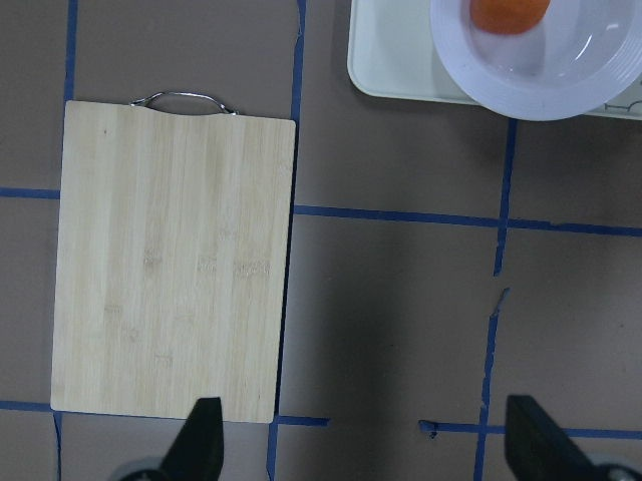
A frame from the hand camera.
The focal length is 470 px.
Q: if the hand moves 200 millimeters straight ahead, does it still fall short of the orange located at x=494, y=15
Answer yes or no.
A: yes
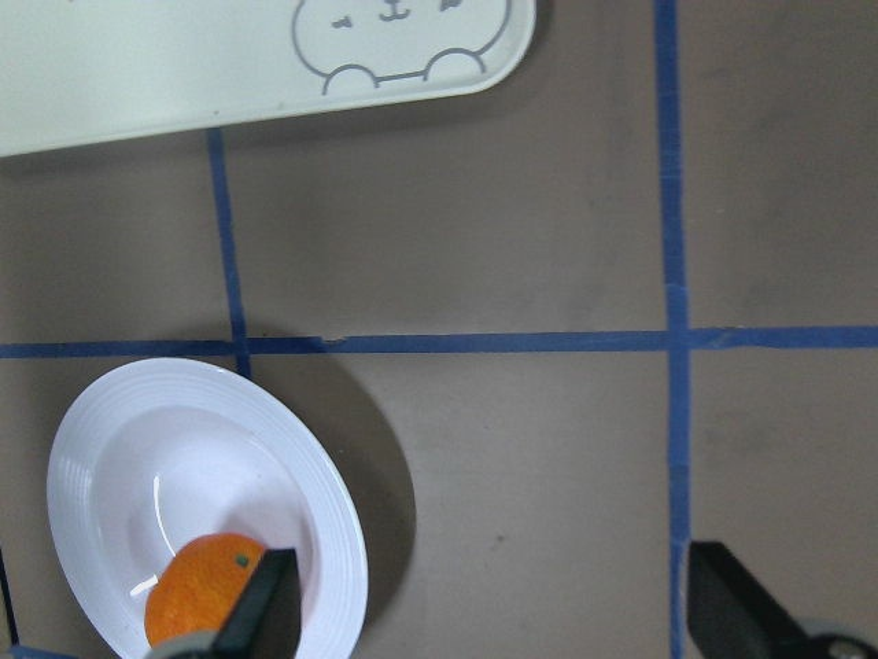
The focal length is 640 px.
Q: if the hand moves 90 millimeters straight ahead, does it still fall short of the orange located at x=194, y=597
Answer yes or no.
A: yes
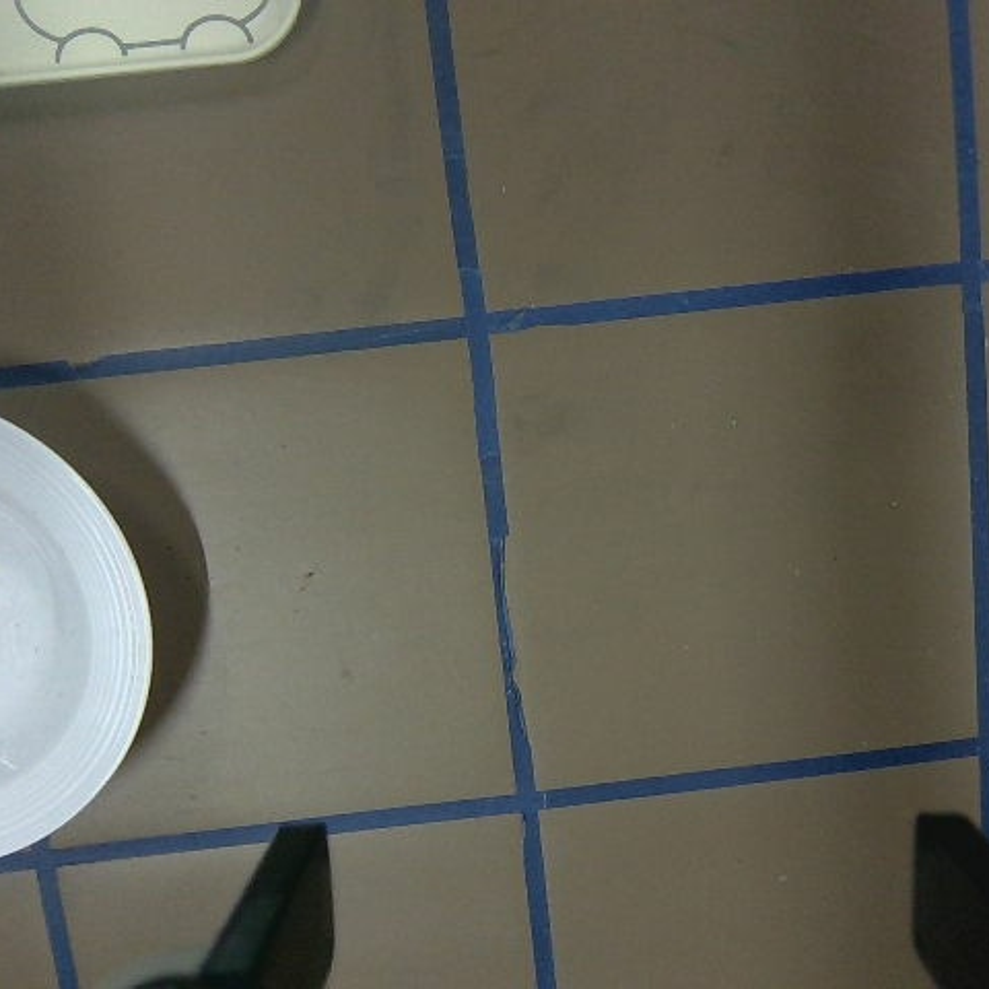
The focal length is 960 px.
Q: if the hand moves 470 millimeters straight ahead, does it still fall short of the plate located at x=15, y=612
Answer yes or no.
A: no
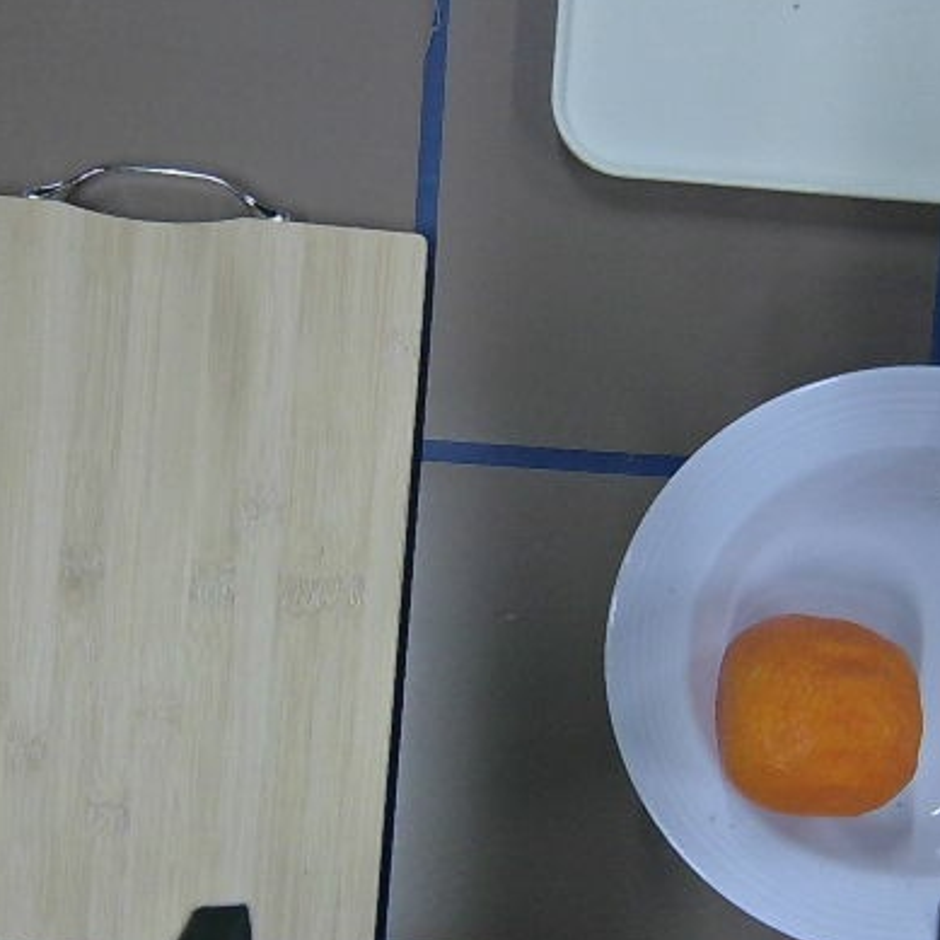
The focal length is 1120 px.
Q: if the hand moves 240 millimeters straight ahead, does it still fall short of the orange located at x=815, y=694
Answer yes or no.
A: yes
